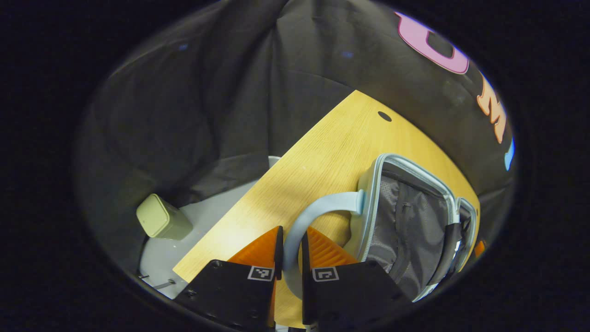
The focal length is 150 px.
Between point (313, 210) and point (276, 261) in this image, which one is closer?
point (276, 261)

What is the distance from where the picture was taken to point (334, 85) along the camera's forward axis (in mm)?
503

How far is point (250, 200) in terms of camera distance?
0.179m

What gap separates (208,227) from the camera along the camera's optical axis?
25.60 inches

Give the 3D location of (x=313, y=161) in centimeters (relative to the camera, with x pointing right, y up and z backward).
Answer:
(3.0, 1.4, -23.8)

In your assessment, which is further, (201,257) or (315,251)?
(201,257)

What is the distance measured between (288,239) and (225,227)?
0.083 m

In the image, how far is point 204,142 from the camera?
535 mm

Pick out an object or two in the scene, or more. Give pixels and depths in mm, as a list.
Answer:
- suitcase (405,221): 161 mm

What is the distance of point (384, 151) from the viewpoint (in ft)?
0.969

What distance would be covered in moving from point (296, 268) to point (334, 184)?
5.89 inches

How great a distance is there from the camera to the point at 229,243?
139 millimetres

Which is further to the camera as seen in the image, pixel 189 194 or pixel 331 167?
pixel 189 194

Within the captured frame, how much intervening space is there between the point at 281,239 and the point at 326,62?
0.635 meters

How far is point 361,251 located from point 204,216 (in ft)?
2.753

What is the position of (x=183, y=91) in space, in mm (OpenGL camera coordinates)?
(-338, 268, -286)

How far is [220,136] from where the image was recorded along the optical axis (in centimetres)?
58.8

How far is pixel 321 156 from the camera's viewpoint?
0.814ft
